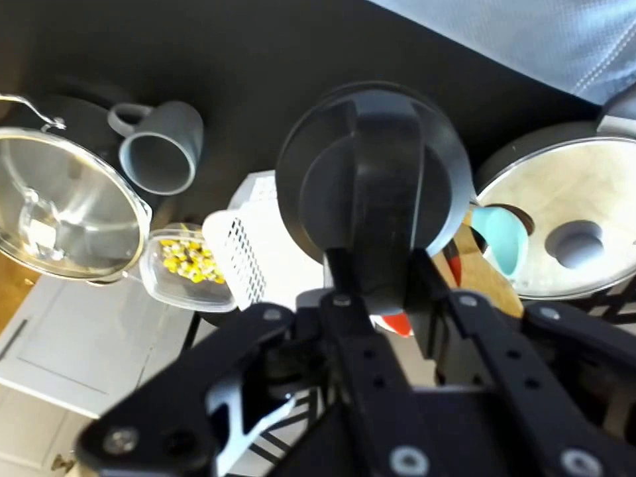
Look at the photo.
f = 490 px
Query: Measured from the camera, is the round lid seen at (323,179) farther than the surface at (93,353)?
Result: Nope.
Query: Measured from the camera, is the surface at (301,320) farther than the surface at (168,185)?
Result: Nope.
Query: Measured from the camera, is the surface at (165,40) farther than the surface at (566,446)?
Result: Yep.
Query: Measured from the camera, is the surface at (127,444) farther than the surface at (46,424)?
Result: Nope.
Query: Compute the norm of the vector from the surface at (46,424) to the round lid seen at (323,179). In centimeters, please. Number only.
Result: 184
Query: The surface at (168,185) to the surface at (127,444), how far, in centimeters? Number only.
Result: 54
